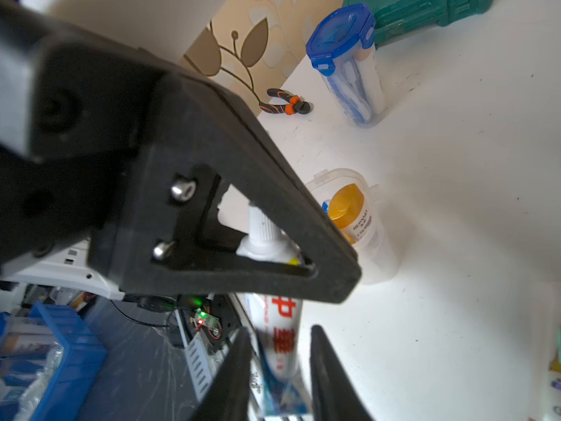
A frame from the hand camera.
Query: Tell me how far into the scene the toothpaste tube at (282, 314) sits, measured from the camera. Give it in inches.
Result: ~3.8 inches
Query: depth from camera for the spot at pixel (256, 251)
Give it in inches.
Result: ~3.7 inches
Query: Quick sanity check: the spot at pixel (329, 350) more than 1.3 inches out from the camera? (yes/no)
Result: yes
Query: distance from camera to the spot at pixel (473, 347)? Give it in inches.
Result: ~8.9 inches
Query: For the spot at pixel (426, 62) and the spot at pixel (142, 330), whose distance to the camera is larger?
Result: the spot at pixel (142, 330)
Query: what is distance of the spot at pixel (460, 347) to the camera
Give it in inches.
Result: ~9.1 inches
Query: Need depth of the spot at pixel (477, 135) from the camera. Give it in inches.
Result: ~11.7 inches
